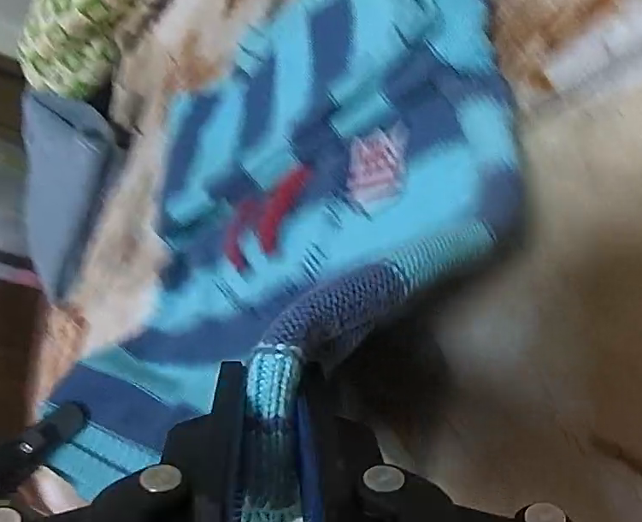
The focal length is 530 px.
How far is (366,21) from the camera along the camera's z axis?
0.271 m

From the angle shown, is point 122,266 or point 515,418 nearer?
point 515,418

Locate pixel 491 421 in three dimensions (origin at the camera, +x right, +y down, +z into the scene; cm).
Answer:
(6.1, 5.7, 17.5)

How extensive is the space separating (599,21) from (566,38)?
0.016 m

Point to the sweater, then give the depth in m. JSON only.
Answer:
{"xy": [340, 139], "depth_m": 0.272}

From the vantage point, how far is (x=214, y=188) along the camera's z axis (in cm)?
33.9

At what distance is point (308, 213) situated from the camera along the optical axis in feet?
0.887

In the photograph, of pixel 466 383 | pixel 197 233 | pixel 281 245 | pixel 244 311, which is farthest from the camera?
pixel 197 233

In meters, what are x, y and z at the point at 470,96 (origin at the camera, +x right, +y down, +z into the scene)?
(0.063, -0.067, 0.203)

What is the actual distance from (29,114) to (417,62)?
2.392 ft

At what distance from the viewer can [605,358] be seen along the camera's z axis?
148mm

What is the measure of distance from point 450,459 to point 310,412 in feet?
0.339

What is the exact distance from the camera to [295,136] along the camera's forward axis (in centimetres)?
29.3

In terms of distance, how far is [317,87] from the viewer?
29.1 centimetres

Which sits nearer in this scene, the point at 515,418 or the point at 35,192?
the point at 515,418

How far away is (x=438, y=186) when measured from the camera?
0.211m

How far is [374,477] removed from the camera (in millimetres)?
79

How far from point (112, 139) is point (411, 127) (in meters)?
0.521
